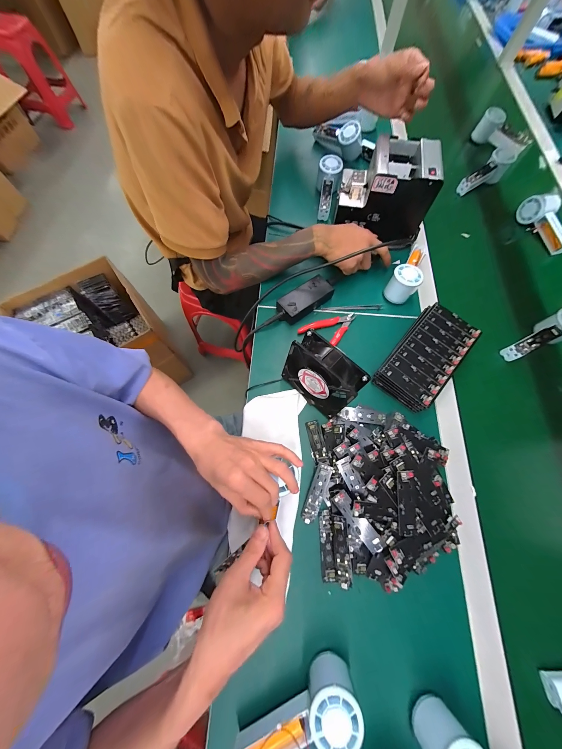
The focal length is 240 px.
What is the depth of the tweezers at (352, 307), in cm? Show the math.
Opposite edges: (316, 309), (381, 306)
True span across the view ≈ 13.7 cm
Apparent span = √((381 - 316)² + (309 - 306)²) = 65 px
Distance = focal length × true span / apparent span = 240 × 13.7 / 65 = 50.6 cm
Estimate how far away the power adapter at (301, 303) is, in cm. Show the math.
Opposite edges: (280, 317), (330, 284)
True span across the view ≈ 12.2 cm
Apparent span = √((330 - 280)² + (317 - 284)²) = 60 px
Distance = focal length × true span / apparent span = 240 × 12.2 / 60 = 48.8 cm
